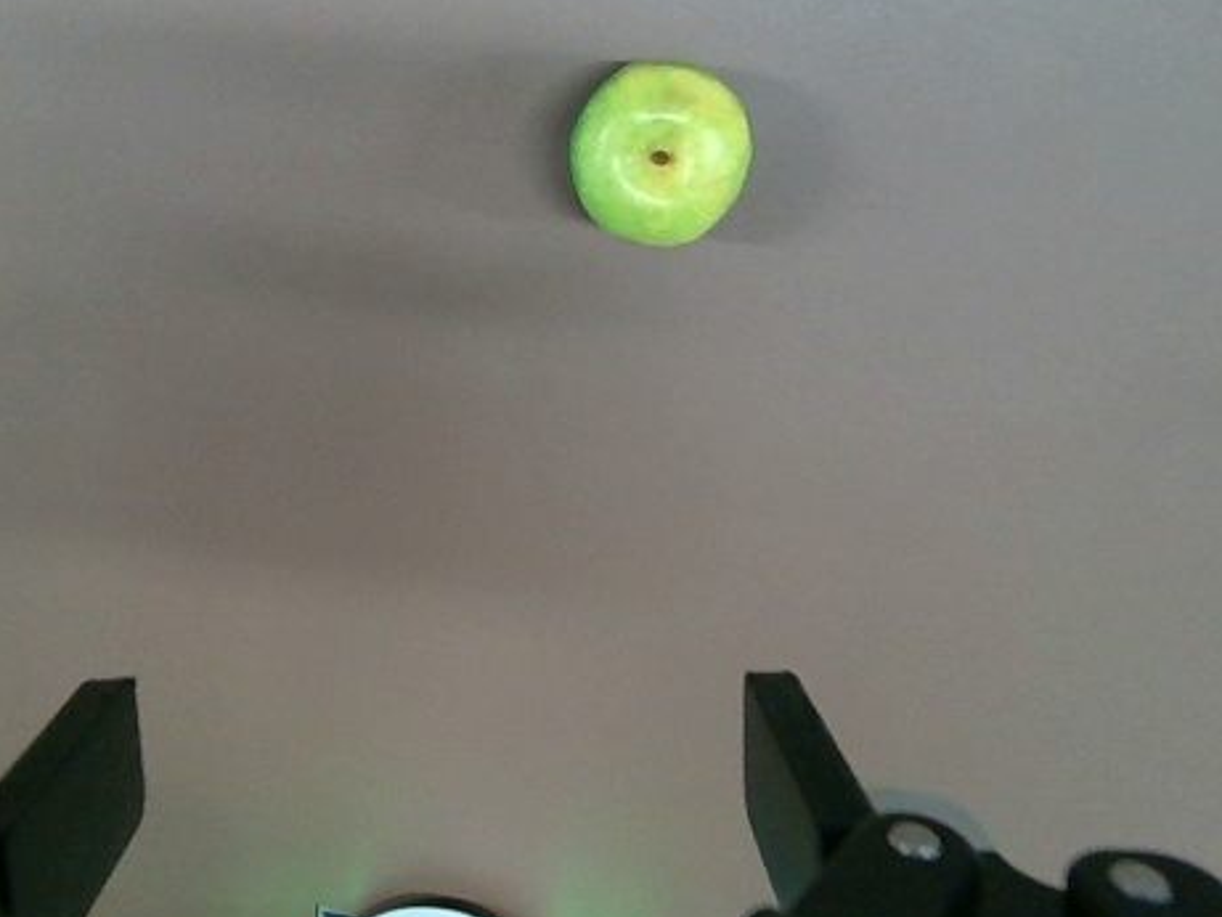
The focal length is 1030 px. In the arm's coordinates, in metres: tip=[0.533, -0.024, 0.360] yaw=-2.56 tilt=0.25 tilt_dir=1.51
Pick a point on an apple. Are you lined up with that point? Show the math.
Apple: at (658, 149)
Where the gripper would land: (590, 216)
Offset right in the image ~ 0.032 m
Offset up in the image ~ 0.042 m
Image right, in the arm's axes = (cos(yaw), sin(yaw)) = (cos(-2.56), sin(-2.56)) = (-0.836, -0.549)
Image up, in the arm's axes = (-sin(yaw), cos(yaw)) = (0.549, -0.836)
Move = offset right * image right + offset up * image up = 0.032 * (-0.836, -0.549) + 0.042 * (0.549, -0.836) = (-0.004, -0.053) m
Goal = tip + move = (0.533, -0.024) + (-0.004, -0.053) = (0.529, -0.077) m
Distance to move = sqrt((-0.004)**2 + (-0.053)**2) = 0.053 m
Lined up (within 0.02 m)? 0.053 >= 0.02, so no
